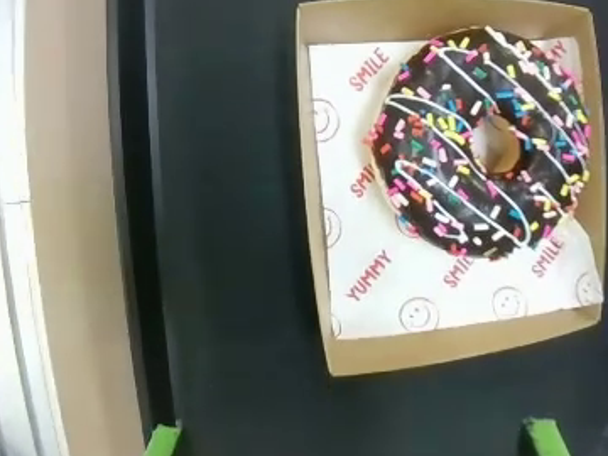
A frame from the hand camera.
### How far from the camera would you say the tray near (223, 201) is?
A. 817 millimetres
B. 1472 millimetres
C. 251 millimetres
D. 453 millimetres
C. 251 millimetres

### How far does the point at (293, 282) lie from the point of view of this shot?
A. 172 millimetres
B. 383 millimetres
C. 257 millimetres
C. 257 millimetres

### Is the point at (102, 434) at less than 500 millimetres from the camera?
A. No
B. Yes
B. Yes

### how far away is the point at (499, 7) from the camera in this shot
A. 146 millimetres
B. 234 millimetres
B. 234 millimetres

